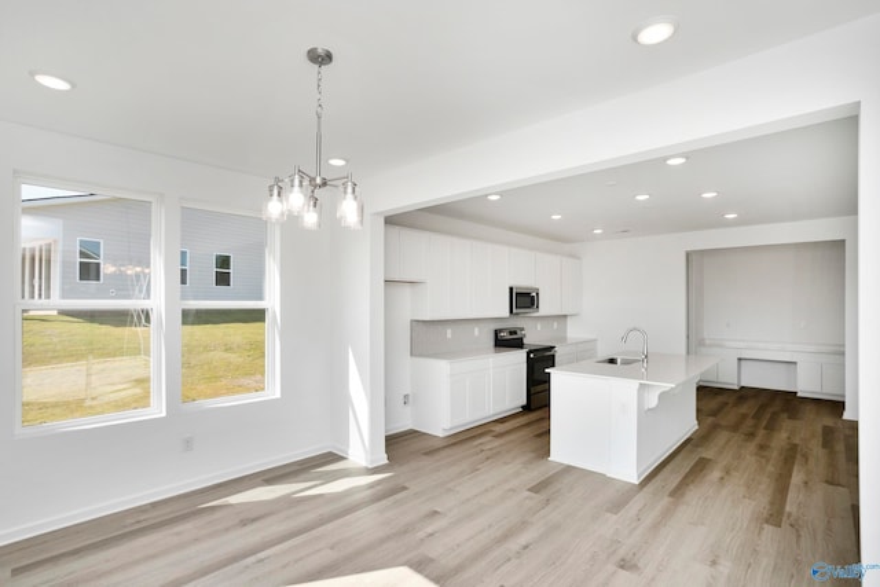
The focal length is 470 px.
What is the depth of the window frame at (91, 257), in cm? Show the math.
Endpoints: (89, 238), (89, 282)
Real size ~ 31.1 cm
Apparent size = 282 - 238 = 44 px
Distance = focal length * real size / apparent size = 470 * 31.1 / 44 = 332.2 cm
